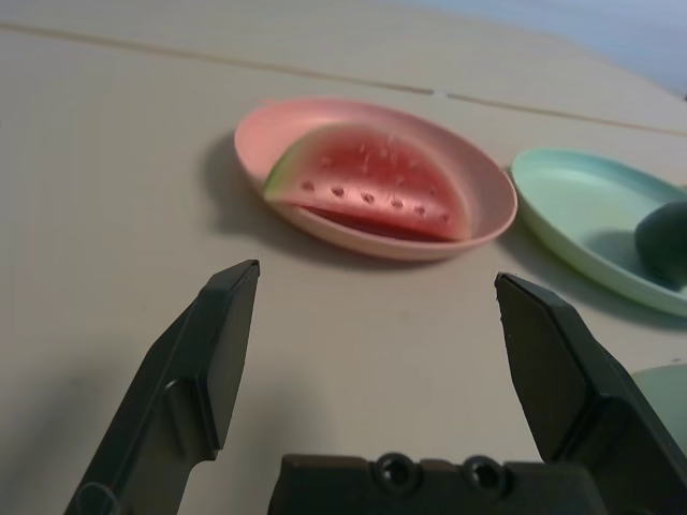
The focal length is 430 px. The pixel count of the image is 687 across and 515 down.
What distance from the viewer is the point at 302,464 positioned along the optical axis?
59 millimetres

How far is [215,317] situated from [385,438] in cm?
9.7

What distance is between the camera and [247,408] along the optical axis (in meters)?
0.160

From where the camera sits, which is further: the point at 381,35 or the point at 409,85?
the point at 381,35

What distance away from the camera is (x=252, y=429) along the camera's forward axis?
15.4 cm

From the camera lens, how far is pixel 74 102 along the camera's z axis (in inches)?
12.20

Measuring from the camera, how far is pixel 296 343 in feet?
0.610

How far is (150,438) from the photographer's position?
0.229ft

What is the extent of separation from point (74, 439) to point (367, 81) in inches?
16.00

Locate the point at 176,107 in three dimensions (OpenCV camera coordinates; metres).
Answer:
(-0.129, -0.118, 0.327)

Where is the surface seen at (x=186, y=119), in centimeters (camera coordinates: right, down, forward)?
(-11.8, -10.5, 31.6)

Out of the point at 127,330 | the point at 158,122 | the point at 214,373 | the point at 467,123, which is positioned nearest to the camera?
the point at 214,373

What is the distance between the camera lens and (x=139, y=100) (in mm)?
328

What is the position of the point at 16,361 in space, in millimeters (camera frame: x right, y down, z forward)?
(-123, 38, 158)

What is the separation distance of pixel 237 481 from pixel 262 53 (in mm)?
436

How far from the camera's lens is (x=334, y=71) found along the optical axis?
44.8 centimetres

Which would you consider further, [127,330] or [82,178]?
[82,178]

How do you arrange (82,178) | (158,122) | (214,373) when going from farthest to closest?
(158,122), (82,178), (214,373)

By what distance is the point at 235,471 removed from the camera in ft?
0.469

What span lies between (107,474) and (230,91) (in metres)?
0.357

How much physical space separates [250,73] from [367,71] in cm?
13.2

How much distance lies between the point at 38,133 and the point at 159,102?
3.50 inches

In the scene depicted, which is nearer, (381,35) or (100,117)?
(100,117)
